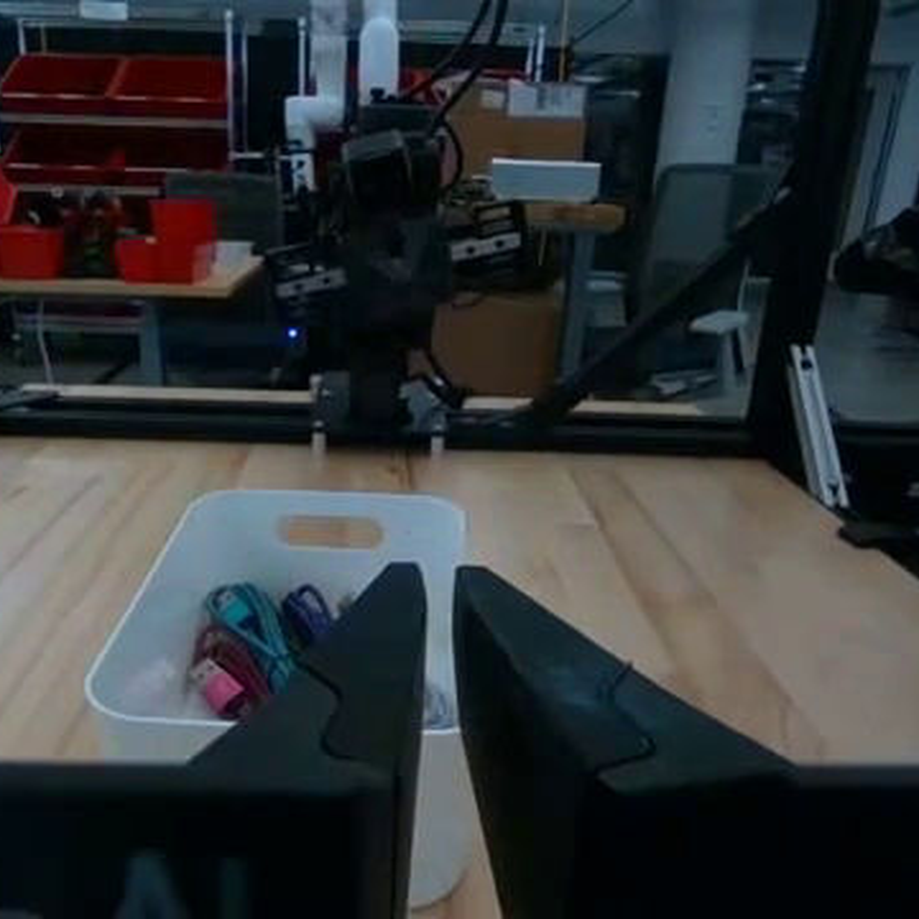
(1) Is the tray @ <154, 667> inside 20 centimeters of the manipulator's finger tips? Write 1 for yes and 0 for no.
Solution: 0
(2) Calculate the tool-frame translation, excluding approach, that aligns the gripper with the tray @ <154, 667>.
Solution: 10.7 centimeters left, then 14.9 centimeters down
